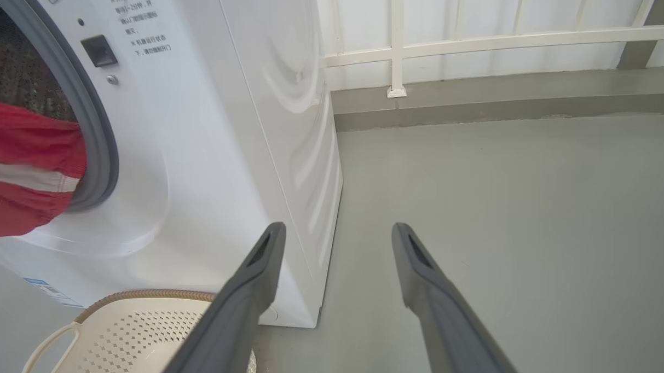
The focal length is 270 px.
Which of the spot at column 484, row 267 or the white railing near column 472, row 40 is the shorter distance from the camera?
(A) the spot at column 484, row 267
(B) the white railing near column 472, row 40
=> (A)
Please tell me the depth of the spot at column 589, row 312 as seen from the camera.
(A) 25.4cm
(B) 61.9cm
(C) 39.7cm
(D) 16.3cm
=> (C)
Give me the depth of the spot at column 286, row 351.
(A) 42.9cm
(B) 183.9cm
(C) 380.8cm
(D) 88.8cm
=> (A)
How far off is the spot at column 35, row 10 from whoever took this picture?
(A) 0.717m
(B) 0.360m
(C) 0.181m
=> (C)
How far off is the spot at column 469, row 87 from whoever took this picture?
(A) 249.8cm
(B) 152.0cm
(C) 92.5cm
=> (C)
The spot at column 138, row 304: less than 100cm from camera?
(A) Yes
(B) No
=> (A)
